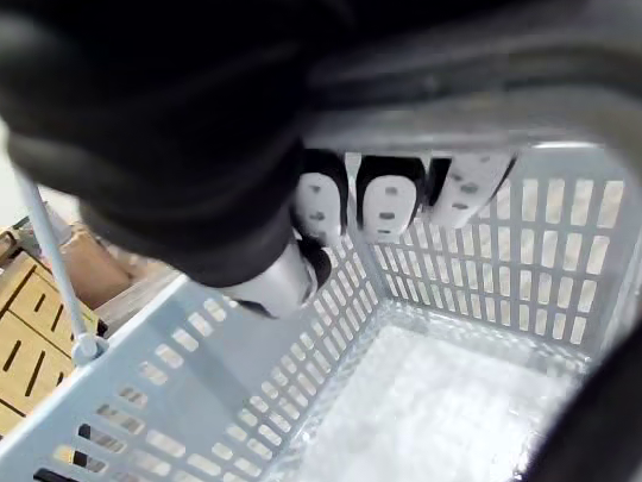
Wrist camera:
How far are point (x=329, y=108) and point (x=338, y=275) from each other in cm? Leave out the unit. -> 26
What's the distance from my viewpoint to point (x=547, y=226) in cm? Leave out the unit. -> 22
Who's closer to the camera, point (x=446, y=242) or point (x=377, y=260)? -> point (x=446, y=242)
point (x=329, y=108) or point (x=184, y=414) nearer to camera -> point (x=329, y=108)
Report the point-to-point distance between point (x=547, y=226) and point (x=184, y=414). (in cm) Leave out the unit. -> 25
